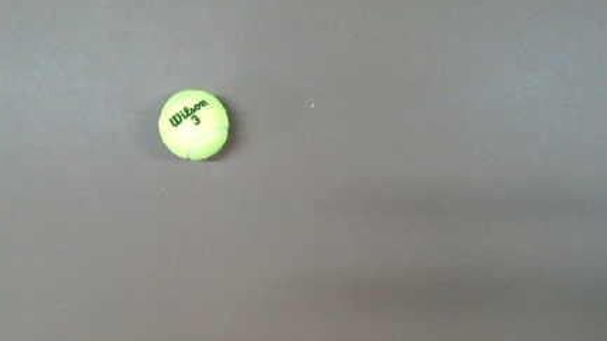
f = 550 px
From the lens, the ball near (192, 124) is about 51.8 centimetres away.
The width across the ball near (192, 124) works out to 6.9 centimetres.
